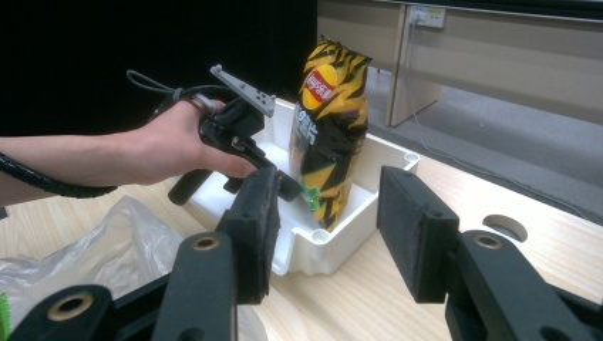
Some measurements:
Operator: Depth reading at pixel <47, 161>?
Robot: Roughly 245 millimeters.
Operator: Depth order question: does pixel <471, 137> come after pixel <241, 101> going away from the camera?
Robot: Yes.
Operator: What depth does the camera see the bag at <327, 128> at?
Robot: Roughly 333 millimeters.
